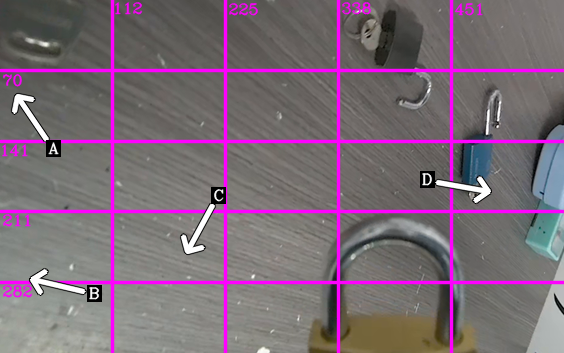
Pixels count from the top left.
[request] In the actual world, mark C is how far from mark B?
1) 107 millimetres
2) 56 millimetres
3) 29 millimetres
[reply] 2
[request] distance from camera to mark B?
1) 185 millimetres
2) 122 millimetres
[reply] 1
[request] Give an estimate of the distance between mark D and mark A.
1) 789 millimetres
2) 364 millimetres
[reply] 2
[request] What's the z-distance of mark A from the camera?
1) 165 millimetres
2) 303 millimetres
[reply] 1
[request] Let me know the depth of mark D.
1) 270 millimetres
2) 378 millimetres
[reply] 2
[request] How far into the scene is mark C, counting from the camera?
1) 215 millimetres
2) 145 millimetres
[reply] 1
